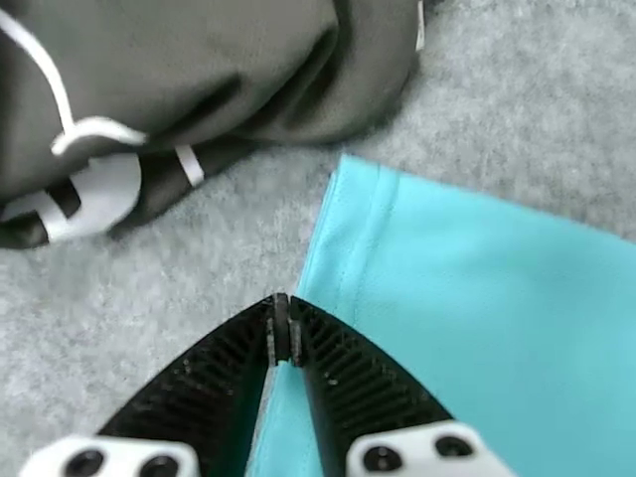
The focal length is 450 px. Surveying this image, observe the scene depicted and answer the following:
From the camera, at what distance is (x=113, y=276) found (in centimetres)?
14.9

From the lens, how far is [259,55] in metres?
0.109

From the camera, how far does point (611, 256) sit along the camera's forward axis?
0.472ft

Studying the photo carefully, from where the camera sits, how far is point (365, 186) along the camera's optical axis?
5.49 inches

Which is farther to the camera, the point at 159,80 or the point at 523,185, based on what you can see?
the point at 523,185

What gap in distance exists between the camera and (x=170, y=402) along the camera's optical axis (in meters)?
0.087

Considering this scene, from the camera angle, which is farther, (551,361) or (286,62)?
(551,361)

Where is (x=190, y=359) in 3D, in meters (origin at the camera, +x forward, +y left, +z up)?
(0.099, 0.025, -0.027)

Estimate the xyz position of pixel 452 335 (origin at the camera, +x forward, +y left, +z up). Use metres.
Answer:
(0.142, -0.046, -0.032)

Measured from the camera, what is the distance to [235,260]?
14.9 cm

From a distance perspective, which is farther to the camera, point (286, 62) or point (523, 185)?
point (523, 185)

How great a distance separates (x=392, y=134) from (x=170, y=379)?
0.337 feet

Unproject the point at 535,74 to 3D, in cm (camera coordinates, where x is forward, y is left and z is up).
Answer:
(15.3, -7.7, 5.4)

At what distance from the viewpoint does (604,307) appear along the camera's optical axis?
5.67 inches

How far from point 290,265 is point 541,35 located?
115 millimetres

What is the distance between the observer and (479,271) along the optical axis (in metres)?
0.144

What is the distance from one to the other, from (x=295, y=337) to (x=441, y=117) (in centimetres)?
8.9

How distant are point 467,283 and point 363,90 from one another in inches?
2.69

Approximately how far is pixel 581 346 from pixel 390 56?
0.108 m

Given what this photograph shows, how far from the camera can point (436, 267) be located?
0.142 m

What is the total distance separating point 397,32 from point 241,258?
0.082m
